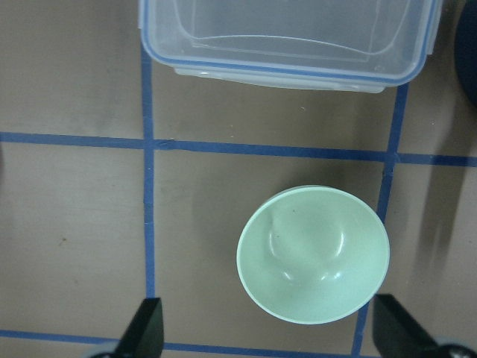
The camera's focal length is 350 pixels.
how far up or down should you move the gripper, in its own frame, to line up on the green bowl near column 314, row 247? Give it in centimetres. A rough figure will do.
Go 4 centimetres down.
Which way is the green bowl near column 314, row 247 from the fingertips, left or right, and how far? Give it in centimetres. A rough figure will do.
Maybe 6 centimetres right.
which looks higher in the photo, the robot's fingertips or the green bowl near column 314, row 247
In the photo, the green bowl near column 314, row 247 appears higher than the robot's fingertips.
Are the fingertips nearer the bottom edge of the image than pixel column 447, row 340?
No.
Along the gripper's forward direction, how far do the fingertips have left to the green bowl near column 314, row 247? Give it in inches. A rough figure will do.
Still 8 inches.
